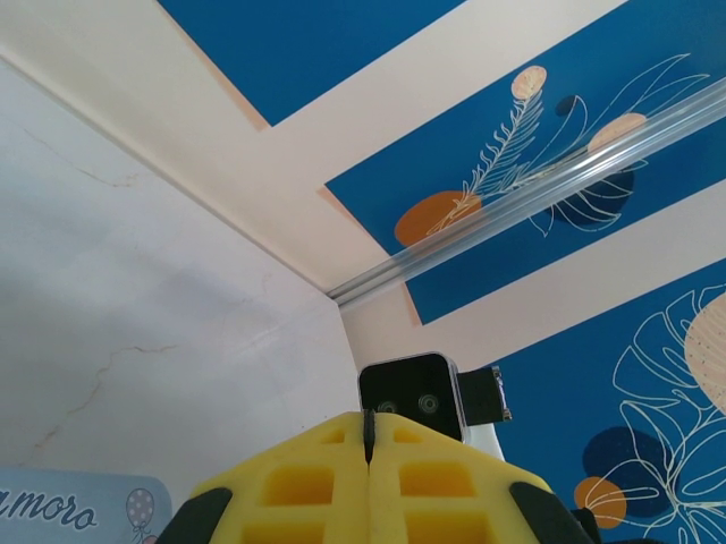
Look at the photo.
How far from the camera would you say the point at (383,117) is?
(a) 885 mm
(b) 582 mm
(b)
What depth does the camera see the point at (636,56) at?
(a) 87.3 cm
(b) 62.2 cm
(b)
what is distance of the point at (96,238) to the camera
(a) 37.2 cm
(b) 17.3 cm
(a)
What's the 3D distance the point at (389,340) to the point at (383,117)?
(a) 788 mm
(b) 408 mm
(b)
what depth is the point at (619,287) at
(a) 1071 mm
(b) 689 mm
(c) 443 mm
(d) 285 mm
(b)
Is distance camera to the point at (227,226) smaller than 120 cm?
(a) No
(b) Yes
(b)
